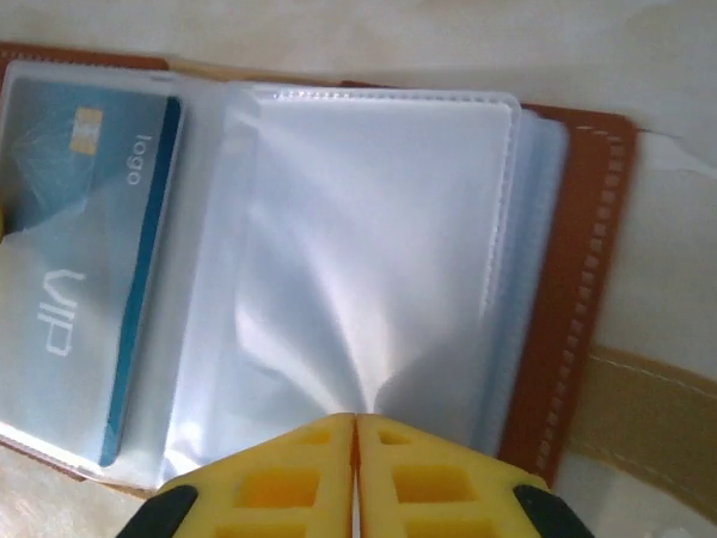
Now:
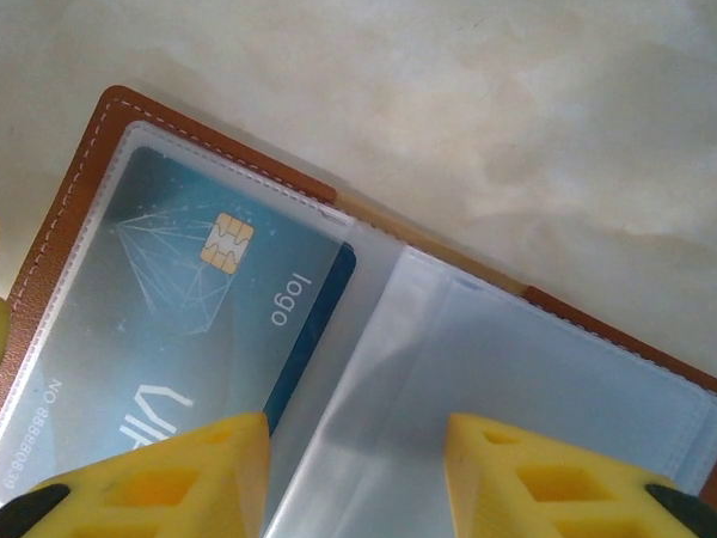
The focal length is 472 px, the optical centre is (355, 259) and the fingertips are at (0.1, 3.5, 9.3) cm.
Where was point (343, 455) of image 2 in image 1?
[216, 296]
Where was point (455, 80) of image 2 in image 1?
out of view
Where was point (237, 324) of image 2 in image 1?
[104, 196]
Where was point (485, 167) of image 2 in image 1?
out of view
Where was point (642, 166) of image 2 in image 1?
out of view
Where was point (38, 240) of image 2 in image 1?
out of view
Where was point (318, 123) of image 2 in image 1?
[146, 12]
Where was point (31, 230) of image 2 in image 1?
out of view
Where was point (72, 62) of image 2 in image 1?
out of view
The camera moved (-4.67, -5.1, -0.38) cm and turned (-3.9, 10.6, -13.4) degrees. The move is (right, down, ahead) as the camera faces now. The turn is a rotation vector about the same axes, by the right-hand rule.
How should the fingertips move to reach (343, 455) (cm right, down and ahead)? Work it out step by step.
In image 1: (216, 296)
Lens distortion: small
With the camera's turn undone = (216, 296) rotated by (3.9, -10.6, 13.4) degrees = (114, 219)
Disparity in y = 219 - 455 = -236 px
Pixels from centre = 219 - 259 = -40 px
Depth = (focal length * move down - pixels from centre * move ahead) / disparity = (472 * (-5.1) - (-40) * (-0.38)) / (-236) = (-2407.2 - 15.2) / (-236) = -2422.4 / (-236) = 10.3 cm
Right of the camera = (x - centre x) * depth / focal length = (343 - 355) * 10.3 / 472 = -0.3 cm
Down from the camera = (y - centre y) * depth / focal length = (455 - 259) * 10.3 / 472 = 4.3 cm
From the fingertips = (right, down, depth) - fingertips = (-0.3, 4.3, 10.3) - (0.1, 3.5, 9.3) = (-0.4, 0.8, 1.0) cm
Would closing now pinch that exact spot? maybe
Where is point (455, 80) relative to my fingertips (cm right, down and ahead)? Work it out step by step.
In image 1: out of view, so can't triangulate
Depth by eye: about 10.2 cm
Right of the camera = (x - centre x) * depth / focal length = (455 - 355) * 10.2 / 472 = 2.2 cm
Down from the camera = (y - centre y) * depth / focal length = (80 - 259) * 10.2 / 472 = -3.9 cm
From the fingertips = (right, down, depth) - fingertips = (2.2, -3.9, 10.2) - (0.1, 3.5, 9.3) = (2.1, -7.4, 0.9) cm
Would closing now pinch that exact spot? no
